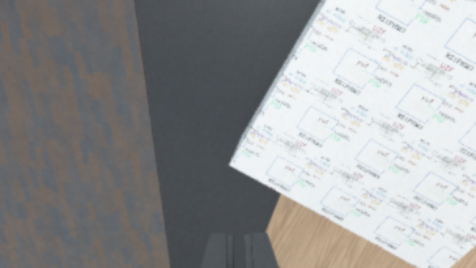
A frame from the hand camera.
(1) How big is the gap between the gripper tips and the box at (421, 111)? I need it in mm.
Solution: 283
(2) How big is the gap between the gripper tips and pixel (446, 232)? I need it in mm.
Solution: 350
